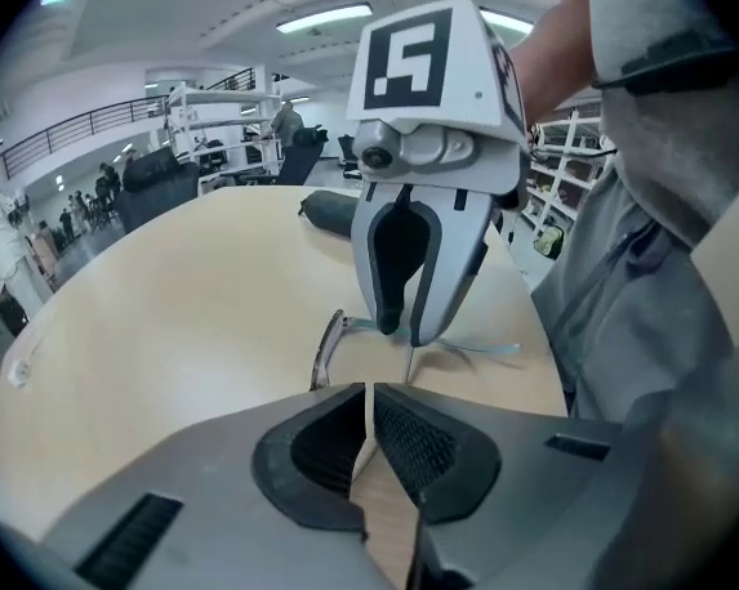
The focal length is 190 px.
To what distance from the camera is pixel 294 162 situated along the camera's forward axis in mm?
1111

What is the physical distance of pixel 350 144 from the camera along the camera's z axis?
240.7cm

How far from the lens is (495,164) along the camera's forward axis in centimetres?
11.3

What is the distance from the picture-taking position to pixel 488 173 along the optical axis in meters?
0.115

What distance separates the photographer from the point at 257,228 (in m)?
0.294

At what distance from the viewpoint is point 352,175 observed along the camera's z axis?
8.599 feet

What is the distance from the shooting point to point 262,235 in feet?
0.909
